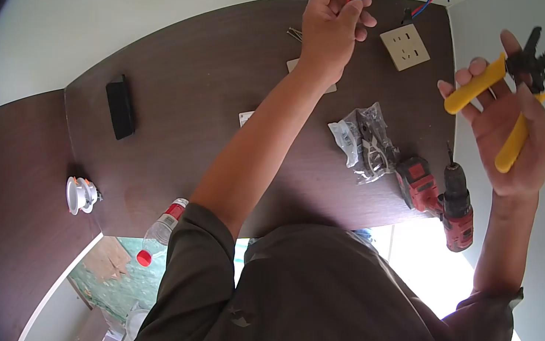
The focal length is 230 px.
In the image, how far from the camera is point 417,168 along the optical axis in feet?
1.392

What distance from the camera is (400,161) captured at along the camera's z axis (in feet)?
1.543

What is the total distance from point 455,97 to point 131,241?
7.392 feet

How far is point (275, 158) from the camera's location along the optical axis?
29.0 centimetres

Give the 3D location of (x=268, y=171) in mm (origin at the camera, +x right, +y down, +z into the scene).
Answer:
(-6, 1, 296)

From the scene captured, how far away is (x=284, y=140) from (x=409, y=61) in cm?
32.4

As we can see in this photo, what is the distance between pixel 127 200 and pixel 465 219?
84.7 cm

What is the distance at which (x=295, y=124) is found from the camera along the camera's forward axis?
27.2 cm

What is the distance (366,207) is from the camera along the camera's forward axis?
52.7 cm

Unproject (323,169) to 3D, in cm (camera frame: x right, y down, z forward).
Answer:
(11.6, -0.2, 50.7)

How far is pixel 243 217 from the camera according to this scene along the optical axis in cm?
29.5

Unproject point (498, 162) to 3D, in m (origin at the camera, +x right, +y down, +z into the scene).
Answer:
(0.198, -0.010, 0.126)

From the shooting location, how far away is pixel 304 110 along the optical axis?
0.870 feet

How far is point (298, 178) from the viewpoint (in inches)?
20.91

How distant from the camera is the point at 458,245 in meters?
0.266

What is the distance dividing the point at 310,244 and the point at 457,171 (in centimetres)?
27.8
